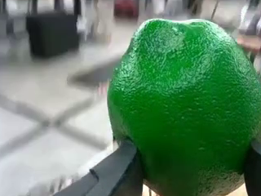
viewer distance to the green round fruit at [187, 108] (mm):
87
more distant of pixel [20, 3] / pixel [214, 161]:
pixel [20, 3]
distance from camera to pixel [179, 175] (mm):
92
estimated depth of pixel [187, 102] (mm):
87
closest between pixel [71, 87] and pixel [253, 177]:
pixel [253, 177]
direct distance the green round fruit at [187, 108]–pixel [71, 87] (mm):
3048
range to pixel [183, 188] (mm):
94
